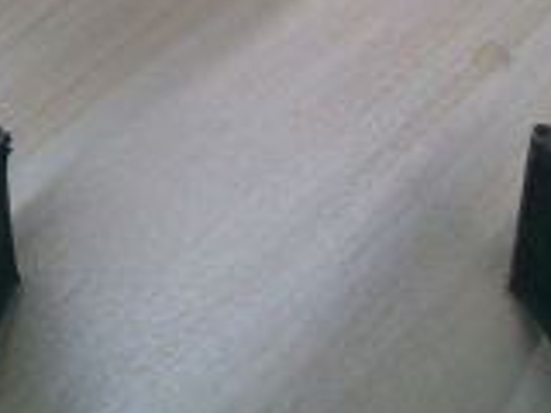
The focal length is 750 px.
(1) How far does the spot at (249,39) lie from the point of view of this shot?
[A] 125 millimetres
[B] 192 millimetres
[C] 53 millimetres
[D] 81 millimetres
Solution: [A] 125 millimetres
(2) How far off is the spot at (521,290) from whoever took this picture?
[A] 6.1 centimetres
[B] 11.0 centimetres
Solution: [B] 11.0 centimetres
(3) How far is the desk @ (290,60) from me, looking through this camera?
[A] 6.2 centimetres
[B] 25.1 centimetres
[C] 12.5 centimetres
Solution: [C] 12.5 centimetres
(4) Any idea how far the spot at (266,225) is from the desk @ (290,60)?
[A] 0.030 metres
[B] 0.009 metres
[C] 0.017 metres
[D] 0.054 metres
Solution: [A] 0.030 metres
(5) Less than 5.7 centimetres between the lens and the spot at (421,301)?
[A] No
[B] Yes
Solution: [A] No
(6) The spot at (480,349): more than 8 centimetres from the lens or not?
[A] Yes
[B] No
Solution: [A] Yes
